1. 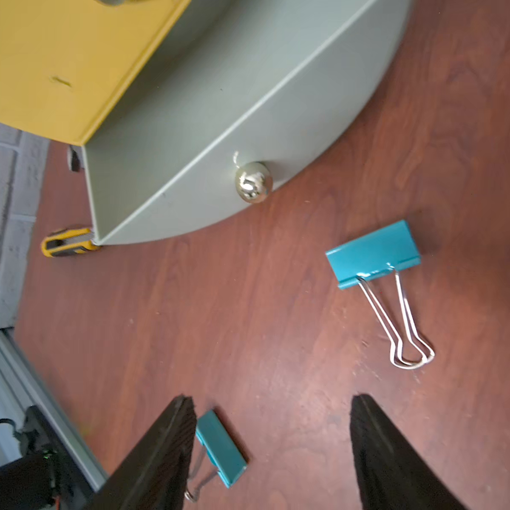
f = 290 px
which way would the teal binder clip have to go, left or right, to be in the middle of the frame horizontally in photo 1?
Left.
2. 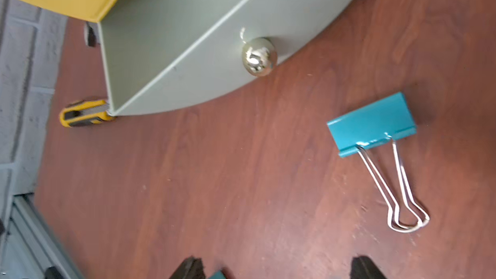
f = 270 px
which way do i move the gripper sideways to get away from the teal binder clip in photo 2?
Left.
